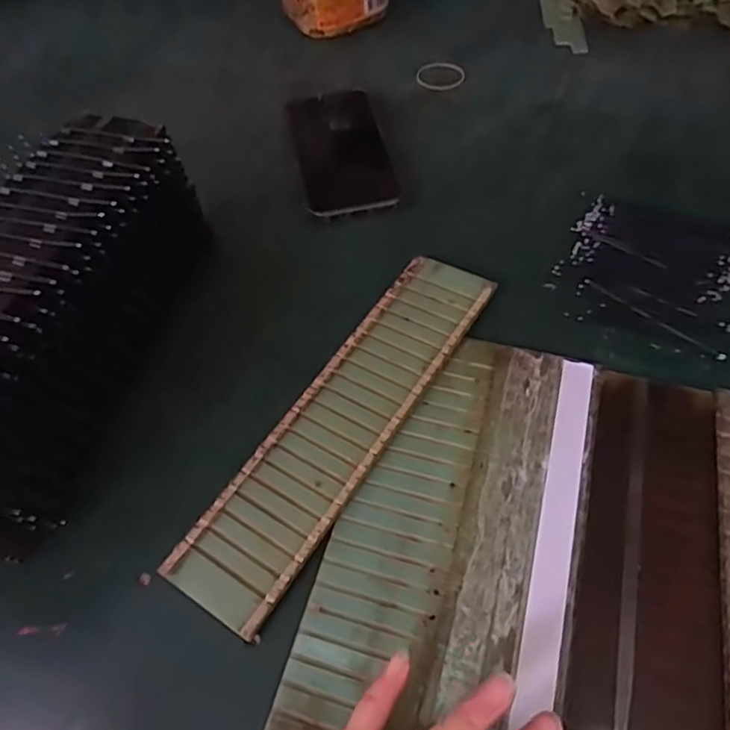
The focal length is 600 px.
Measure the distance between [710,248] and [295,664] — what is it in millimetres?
386

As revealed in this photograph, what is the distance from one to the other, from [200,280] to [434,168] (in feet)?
0.724

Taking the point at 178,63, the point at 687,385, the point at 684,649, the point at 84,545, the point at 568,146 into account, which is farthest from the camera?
the point at 178,63

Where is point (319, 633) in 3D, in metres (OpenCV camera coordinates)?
(-0.022, 0.133, 0.297)

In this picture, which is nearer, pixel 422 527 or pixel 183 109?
pixel 422 527

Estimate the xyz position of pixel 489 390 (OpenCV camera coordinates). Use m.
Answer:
(0.077, 0.016, 0.373)

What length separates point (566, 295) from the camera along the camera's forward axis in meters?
0.420

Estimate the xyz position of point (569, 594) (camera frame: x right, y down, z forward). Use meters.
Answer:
(0.103, 0.116, 0.302)

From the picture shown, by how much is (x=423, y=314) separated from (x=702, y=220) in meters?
0.230

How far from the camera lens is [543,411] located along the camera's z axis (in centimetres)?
36.2

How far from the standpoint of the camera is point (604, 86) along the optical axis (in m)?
0.560

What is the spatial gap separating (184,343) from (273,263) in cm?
9.0

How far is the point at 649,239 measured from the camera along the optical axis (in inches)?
17.10

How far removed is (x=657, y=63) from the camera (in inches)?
22.37

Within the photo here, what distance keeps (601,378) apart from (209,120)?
42.3 cm

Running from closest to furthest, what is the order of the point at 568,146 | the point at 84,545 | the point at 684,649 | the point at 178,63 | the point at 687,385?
the point at 684,649, the point at 84,545, the point at 687,385, the point at 568,146, the point at 178,63

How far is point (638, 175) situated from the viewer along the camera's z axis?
1.612ft

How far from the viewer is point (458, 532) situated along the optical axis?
0.323m

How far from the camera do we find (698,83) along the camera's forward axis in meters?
0.544

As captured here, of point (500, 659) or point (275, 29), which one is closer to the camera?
point (500, 659)

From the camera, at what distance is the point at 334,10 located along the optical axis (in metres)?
0.613

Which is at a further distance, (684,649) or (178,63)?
(178,63)

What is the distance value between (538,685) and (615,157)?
0.418 metres
